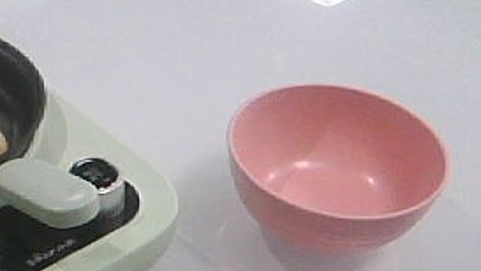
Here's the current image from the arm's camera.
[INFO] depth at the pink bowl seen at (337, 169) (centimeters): 58
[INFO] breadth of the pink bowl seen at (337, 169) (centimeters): 13
